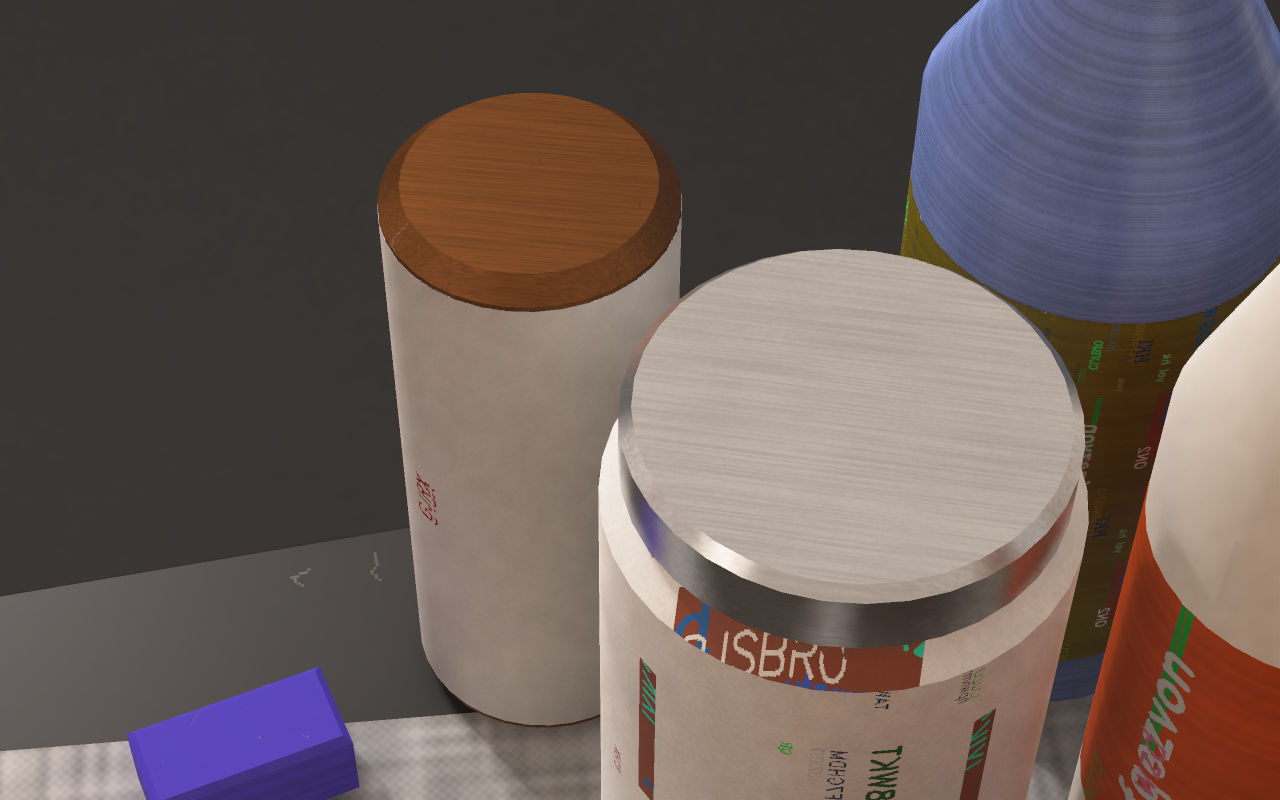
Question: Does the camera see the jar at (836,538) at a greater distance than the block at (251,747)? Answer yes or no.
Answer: no

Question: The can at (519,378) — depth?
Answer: The can at (519,378) appears at a camera distance of 0.426 m.

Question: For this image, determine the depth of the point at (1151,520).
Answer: The distance between the lens and the point at (1151,520) is 0.399 m.

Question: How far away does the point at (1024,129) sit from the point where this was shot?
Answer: The depth of the point at (1024,129) is 0.416 m.

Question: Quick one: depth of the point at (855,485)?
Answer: Seen from the camera, the point at (855,485) lies at a depth of 0.366 m.

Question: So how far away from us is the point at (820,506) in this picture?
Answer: The distance between the lens and the point at (820,506) is 0.363 m.

